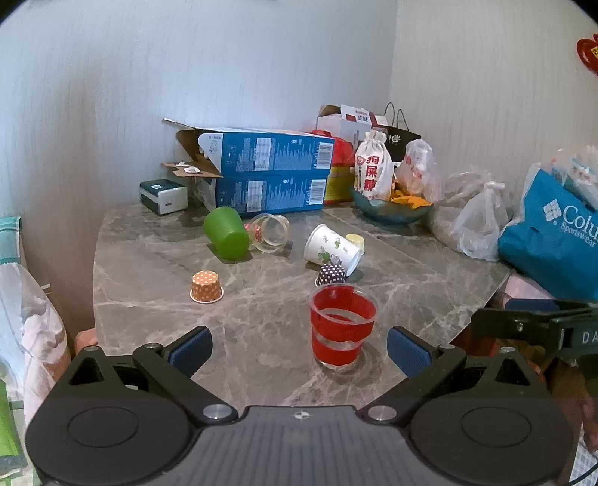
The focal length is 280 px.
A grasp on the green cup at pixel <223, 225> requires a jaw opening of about 6.3 centimetres.
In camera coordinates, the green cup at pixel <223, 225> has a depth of 46.2 centimetres.
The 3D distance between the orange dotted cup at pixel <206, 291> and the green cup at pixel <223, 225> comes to 14.5 centimetres.
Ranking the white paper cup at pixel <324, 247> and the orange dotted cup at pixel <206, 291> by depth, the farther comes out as the white paper cup.
